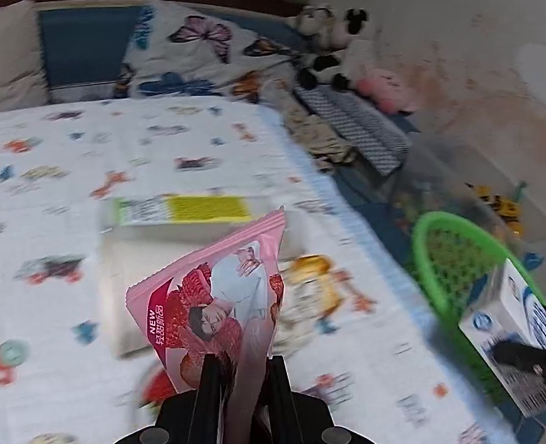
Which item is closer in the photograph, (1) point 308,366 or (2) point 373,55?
(1) point 308,366

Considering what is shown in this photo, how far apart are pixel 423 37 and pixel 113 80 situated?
1046mm

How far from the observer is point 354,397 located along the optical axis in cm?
24.2

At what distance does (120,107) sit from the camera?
49.2cm

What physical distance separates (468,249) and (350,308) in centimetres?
29.1

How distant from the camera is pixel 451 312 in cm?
31.3

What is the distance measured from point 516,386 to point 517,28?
107.8 cm

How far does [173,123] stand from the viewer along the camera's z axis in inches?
19.07

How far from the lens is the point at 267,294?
118mm

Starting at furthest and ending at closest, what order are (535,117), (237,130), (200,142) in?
(535,117) → (237,130) → (200,142)

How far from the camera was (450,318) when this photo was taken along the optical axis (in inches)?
12.21

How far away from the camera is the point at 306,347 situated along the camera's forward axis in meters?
0.265

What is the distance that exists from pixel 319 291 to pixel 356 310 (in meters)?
0.086

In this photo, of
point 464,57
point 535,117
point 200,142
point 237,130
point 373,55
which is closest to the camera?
point 200,142

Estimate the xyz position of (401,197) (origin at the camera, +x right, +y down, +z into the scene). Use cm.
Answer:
(34.9, -7.2, 98.2)

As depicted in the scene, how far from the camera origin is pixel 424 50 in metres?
1.137

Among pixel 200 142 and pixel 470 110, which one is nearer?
pixel 200 142

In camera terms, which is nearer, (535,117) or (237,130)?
(237,130)

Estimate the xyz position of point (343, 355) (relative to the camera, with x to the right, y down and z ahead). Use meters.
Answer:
(0.055, 0.100, 0.270)

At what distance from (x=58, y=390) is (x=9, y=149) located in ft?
1.024

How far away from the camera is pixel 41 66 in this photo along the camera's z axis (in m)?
0.902

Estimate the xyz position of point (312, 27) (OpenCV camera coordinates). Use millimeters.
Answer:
(165, -749, 1303)

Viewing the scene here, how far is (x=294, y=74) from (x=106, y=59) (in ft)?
2.131
